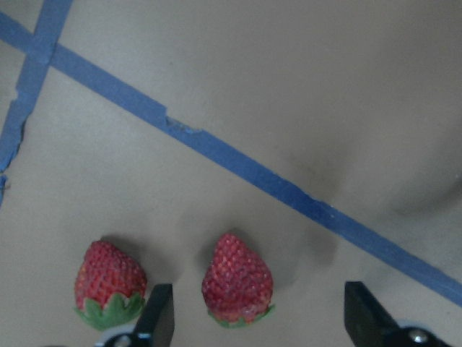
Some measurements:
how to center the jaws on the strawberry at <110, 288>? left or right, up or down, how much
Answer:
2.5 in to the left and 0.5 in up
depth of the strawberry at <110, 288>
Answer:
approx. 5.5 in
